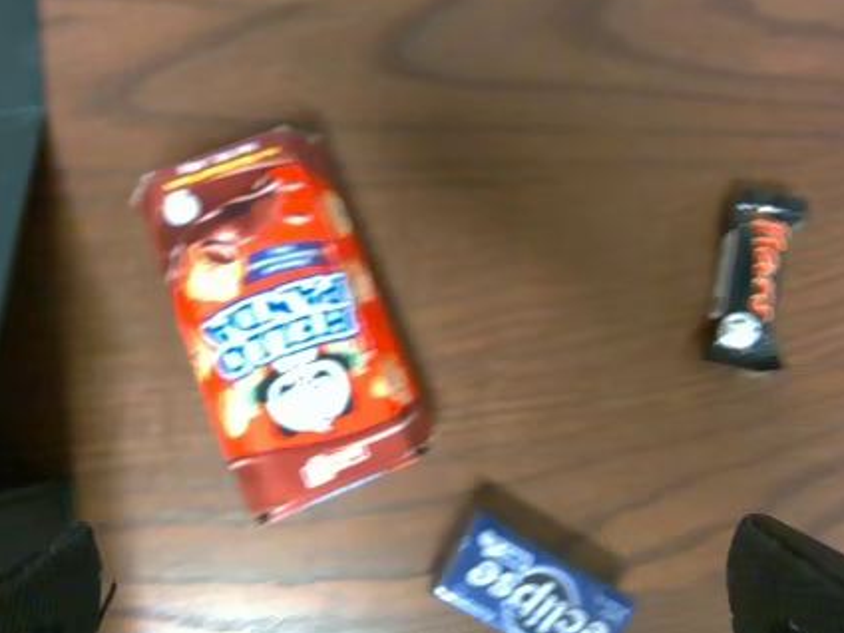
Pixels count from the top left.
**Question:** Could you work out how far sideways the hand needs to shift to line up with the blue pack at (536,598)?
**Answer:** right by 5.3 cm

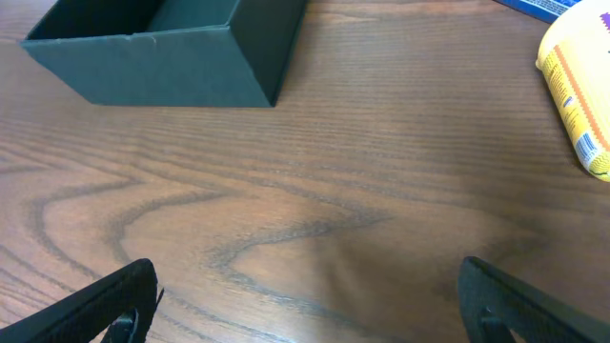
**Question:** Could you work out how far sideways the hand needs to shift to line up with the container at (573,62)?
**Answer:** right by 14.3 cm

